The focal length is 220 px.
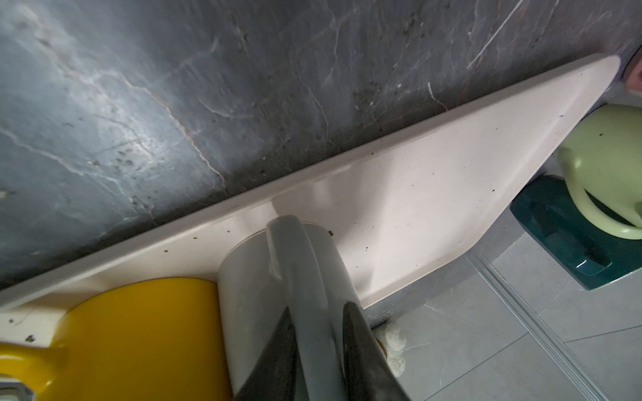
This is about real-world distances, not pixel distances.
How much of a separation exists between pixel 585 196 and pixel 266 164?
0.945ft

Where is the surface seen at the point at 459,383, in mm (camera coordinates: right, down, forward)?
(377, 487, 609)

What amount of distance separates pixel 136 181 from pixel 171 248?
0.122 feet

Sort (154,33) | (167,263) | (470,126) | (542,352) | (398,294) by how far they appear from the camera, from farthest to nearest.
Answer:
1. (542,352)
2. (398,294)
3. (470,126)
4. (167,263)
5. (154,33)

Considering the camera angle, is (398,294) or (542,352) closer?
(398,294)

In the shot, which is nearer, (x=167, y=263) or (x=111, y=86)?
(x=111, y=86)

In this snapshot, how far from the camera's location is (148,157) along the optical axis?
0.08 metres

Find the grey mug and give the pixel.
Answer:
[246, 284]

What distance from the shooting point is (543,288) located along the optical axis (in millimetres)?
603

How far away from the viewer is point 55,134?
0.206ft

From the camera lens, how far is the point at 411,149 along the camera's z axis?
0.427 ft

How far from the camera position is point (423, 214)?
7.98 inches

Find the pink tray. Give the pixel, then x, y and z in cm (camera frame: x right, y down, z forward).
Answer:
[434,180], at (8.5, -0.7, 16.7)

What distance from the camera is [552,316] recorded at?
2.006ft

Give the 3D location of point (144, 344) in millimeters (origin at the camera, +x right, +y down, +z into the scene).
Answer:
(-73, 59, 93)

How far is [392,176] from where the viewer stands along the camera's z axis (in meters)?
0.14

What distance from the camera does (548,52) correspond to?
0.417 feet

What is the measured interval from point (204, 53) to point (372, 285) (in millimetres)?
291

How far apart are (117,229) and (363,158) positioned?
108 millimetres
